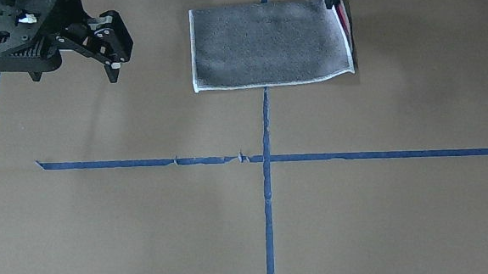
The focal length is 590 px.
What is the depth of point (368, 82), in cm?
88.7
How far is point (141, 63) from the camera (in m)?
0.886
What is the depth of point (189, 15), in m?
0.919
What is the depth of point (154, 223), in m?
0.788
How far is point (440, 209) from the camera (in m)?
0.815
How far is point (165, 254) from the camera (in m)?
0.774
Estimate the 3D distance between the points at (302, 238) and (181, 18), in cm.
38.9
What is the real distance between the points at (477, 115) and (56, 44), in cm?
58.6
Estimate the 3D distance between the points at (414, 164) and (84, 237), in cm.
46.4
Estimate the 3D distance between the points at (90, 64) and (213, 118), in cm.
20.7
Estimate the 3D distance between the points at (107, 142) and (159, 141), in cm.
7.4
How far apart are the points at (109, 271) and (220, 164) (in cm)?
19.8
